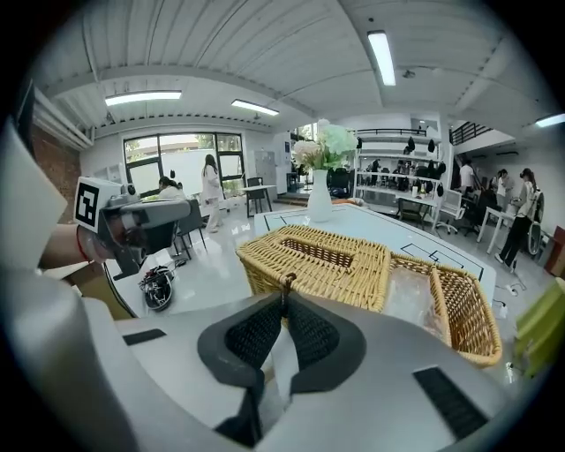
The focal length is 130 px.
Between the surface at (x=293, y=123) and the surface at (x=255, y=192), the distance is 280 cm.
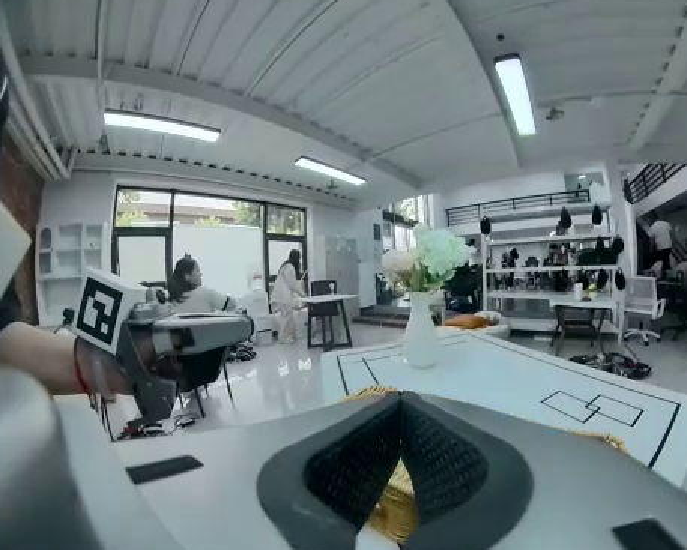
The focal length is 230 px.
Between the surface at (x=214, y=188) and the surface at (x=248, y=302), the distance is 208 cm.
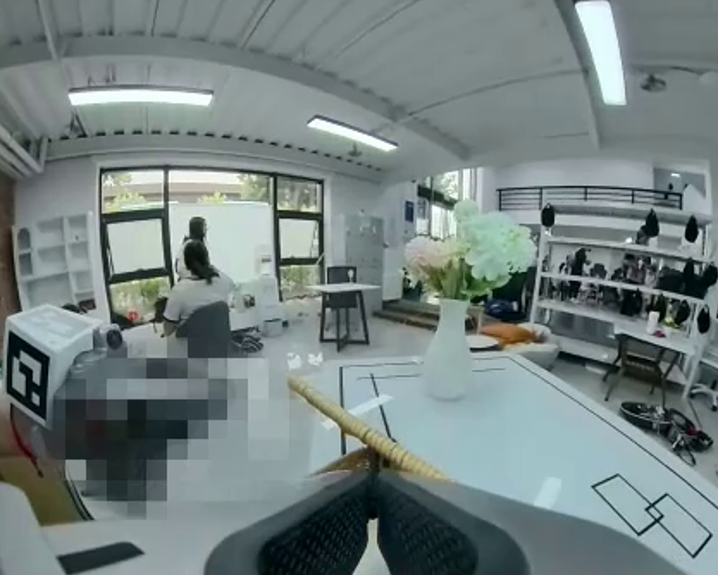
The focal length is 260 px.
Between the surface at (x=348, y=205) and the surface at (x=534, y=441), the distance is 495 cm.
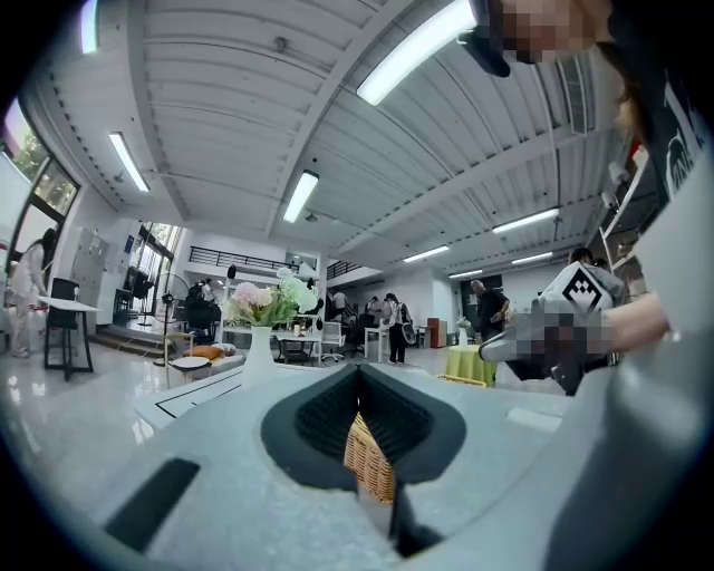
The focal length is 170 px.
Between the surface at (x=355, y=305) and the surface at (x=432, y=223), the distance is 340 cm.
